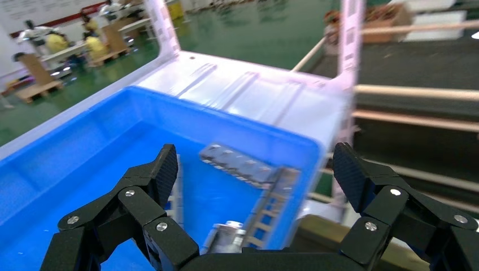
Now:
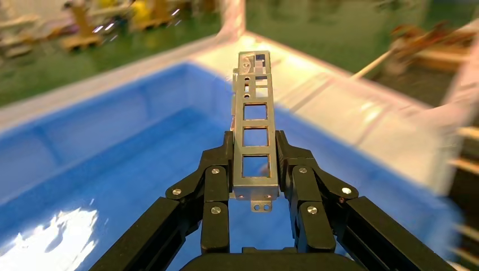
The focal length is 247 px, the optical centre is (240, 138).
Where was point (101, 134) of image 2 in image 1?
[66, 160]
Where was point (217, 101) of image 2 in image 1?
[158, 113]
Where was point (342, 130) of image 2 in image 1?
[266, 112]
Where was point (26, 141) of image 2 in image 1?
[3, 176]
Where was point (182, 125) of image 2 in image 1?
[134, 139]
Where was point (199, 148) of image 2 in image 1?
[150, 152]
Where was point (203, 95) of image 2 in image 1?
[147, 111]
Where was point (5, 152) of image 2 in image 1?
out of view
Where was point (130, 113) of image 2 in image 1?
[87, 138]
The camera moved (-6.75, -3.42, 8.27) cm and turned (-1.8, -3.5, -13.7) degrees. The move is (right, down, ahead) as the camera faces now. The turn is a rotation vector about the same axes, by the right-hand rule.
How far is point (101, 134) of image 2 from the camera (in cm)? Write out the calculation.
In image 1: (66, 160)
Lens distortion: small
Corrected for the turn = (66, 160) rotated by (1.8, 3.5, 13.7) degrees = (88, 113)
Parallax in y = 113 − 134 = -21 px
Pixels from centre = 113 − 138 = -25 px
Depth = (focal length × move down − pixels from centre × move ahead) ÷ parallax = (247 × (-3.42) − (-25) × 8.27) ÷ (-21) = (-844.74 − (-206.75)) ÷ (-21) = -637.99 ÷ (-21) = 30.4 cm
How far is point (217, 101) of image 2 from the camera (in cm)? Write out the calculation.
In image 1: (158, 113)
Lens distortion: small
Corrected for the turn = (158, 113) rotated by (1.8, 3.5, 13.7) degrees = (183, 89)
Parallax in x = 183 − 217 = -34 px
Pixels from centre = 183 − 240 = -57 px
Depth = (focal length × move right − pixels from centre × move ahead) ÷ parallax = (247 × (-6.75) − (-57) × 8.27) ÷ (-34) = (-1667.25 − (-471.39)) ÷ (-34) = -1195.86 ÷ (-34) = 35.2 cm
